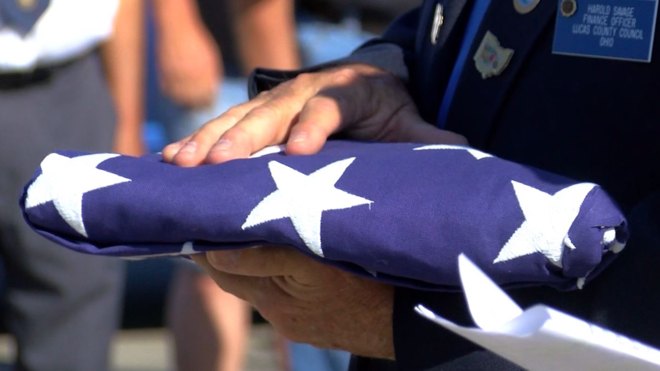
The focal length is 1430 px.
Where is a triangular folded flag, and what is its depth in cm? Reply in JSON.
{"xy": [339, 210], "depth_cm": 86.6}
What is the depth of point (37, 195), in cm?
91.5
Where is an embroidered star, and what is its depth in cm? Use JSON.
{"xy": [304, 199], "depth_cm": 86.9}
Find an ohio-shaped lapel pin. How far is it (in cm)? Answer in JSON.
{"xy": [491, 56], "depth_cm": 98.8}
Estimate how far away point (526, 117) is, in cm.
95.2
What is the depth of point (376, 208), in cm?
86.8
